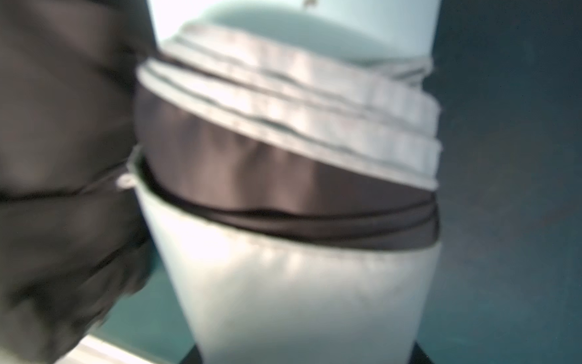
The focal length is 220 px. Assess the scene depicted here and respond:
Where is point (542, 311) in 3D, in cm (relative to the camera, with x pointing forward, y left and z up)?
(12.0, -13.8, -6.6)

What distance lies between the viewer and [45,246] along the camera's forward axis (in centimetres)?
7.2

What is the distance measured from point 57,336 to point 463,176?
184 millimetres

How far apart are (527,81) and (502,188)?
43mm

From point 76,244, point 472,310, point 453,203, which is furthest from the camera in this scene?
point 472,310

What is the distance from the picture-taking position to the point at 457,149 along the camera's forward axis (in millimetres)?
95

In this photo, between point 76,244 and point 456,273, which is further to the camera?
point 456,273

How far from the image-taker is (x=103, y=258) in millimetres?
93

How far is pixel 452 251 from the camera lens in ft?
0.375

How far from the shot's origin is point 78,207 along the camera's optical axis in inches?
2.88

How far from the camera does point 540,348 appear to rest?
0.423 feet

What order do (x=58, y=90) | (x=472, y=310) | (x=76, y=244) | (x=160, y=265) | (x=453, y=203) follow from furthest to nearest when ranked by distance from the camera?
(x=160, y=265) → (x=472, y=310) → (x=453, y=203) → (x=76, y=244) → (x=58, y=90)

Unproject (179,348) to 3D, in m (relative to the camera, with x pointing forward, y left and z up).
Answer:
(0.176, 0.084, -0.116)

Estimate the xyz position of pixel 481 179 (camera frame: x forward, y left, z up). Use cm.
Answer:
(9.9, -8.8, 0.1)

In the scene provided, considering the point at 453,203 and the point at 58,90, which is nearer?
the point at 58,90

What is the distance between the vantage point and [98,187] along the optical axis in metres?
0.077

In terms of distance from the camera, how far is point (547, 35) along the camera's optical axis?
0.250 ft

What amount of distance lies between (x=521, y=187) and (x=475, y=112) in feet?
0.136

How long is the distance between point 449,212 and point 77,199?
149 millimetres

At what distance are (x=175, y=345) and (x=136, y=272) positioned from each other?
0.090 metres

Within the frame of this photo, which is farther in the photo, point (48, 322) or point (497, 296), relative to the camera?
point (497, 296)

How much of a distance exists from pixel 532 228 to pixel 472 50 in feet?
0.281

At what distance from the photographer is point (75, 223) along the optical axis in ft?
0.246
